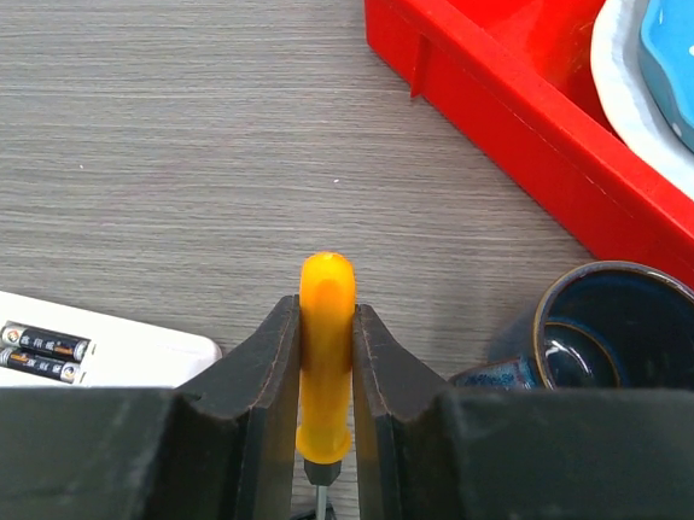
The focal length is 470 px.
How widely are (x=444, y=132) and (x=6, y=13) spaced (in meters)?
0.323

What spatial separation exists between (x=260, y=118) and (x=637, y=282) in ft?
0.719

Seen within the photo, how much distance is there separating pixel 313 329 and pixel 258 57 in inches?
9.35

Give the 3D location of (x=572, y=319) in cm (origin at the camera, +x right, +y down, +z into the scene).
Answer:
(10.1, 2.6, 21.3)

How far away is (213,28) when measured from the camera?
0.318m

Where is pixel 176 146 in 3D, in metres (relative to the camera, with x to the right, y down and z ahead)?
(-0.103, -0.069, 0.283)

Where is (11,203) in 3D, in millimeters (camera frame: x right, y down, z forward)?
(-198, -33, 270)

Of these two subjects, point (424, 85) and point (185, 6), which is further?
point (185, 6)

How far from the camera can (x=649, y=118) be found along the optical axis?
232 millimetres

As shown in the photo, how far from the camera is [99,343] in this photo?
0.715ft

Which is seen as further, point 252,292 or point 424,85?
point 424,85

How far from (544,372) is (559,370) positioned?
0.265 ft

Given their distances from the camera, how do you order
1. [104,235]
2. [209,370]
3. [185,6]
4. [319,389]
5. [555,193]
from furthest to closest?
[185,6]
[104,235]
[555,193]
[319,389]
[209,370]

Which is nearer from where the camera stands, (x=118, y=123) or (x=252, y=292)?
(x=252, y=292)

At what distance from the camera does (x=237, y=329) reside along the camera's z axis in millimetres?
240

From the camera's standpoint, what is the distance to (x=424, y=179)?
10.66 inches

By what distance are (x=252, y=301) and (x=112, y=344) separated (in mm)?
69

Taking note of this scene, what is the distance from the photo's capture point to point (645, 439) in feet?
0.106

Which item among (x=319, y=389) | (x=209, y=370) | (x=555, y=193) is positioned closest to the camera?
(x=209, y=370)

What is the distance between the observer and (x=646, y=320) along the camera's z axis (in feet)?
0.595

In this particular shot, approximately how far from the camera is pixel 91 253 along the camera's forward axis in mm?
257

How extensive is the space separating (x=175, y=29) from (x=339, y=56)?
4.60 inches

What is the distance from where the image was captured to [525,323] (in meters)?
0.172
